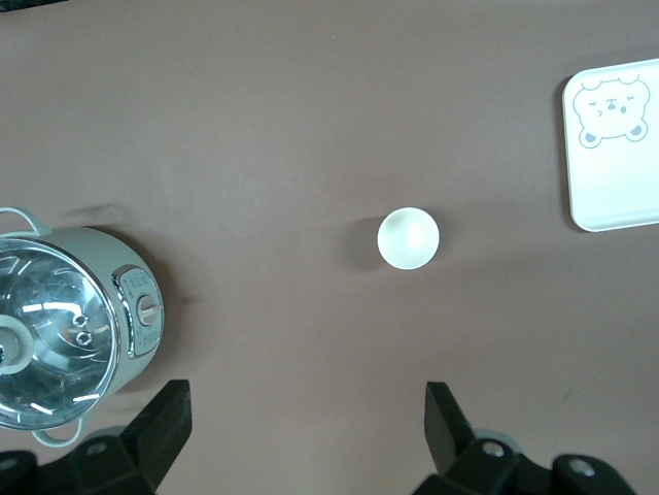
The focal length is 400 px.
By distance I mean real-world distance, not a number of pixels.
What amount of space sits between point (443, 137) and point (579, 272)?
280mm

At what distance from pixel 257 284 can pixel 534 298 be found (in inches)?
16.19

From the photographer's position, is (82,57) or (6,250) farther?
(82,57)

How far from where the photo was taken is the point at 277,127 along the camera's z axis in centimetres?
57.0

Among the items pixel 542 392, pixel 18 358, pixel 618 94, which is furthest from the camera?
pixel 542 392

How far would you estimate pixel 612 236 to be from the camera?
0.571m

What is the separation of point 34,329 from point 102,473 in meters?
0.559

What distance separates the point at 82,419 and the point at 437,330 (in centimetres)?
49.3

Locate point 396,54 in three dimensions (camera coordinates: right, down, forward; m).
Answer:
(0.089, -0.275, 0.553)

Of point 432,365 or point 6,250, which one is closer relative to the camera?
point 6,250

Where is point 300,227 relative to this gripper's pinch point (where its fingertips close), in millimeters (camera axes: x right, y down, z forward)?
(-37, -98, 422)

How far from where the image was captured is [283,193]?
581mm

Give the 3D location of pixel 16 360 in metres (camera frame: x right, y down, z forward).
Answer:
(-0.360, 0.124, 0.452)

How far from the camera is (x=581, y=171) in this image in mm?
559

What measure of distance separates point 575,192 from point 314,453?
552 mm

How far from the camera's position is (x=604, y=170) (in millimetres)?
558

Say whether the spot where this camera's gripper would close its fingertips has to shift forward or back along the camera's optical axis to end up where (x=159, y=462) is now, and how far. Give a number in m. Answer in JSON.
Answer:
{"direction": "back", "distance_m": 0.039}

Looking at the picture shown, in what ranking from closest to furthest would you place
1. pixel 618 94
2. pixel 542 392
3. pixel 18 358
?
pixel 18 358 < pixel 618 94 < pixel 542 392

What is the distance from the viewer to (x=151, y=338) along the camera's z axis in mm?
545

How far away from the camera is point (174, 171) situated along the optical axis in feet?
1.911

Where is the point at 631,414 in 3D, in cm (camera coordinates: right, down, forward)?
(45.3, 24.5, 60.0)

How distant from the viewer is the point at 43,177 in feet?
1.938

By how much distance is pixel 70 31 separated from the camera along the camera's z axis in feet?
1.851

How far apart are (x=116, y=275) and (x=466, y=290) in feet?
1.570

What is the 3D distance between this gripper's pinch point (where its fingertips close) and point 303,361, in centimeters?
46.0

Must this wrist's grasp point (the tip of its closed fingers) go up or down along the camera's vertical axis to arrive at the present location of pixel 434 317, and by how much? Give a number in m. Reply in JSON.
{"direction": "down", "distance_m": 0.035}

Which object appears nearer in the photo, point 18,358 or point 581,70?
point 18,358
